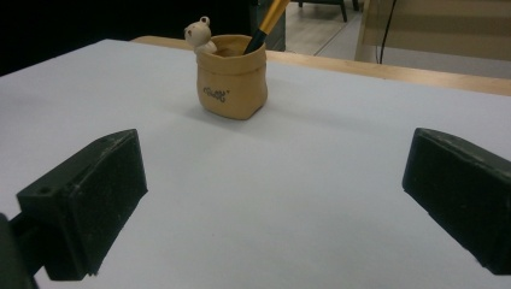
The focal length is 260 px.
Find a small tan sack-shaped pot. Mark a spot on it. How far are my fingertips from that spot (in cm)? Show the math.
Where the fingertips would meet: at (275, 159), depth ≈ 11.2 cm
Small tan sack-shaped pot: at (231, 71), depth ≈ 26.9 cm
Ahead = object depth - fingertip depth = 26.9 - 11.2 = 15.7 cm
Right of the fingertips ≈ -3.3 cm
Down from the fingertips ≈ -8.1 cm
Distance = √(ahead² + right² + down²) = √(15.7² + (-3.3)² + (-8.1)²) = 18.0 cm
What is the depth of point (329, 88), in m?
0.354
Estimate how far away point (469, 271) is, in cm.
15.8
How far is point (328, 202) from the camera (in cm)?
20.7
